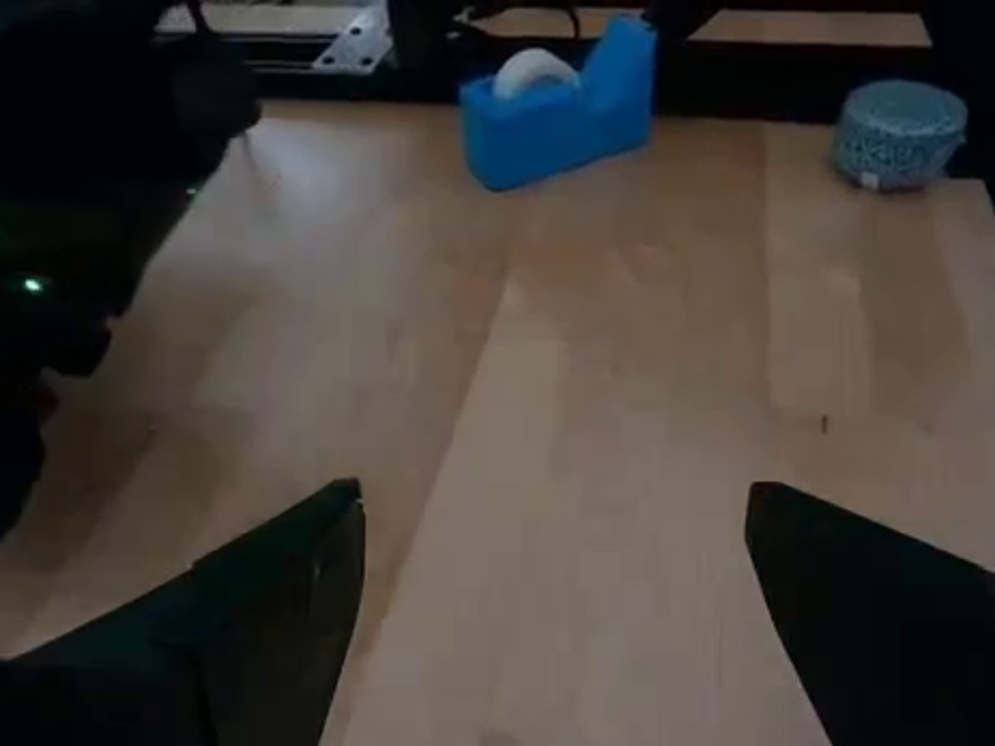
### I'm about to grab the blue tape dispenser at pixel (553,117). How wide is it? A rough figure will do.
about 68 mm

### How long is the blue tape dispenser at pixel (553,117)? A rough figure will do.
about 117 mm

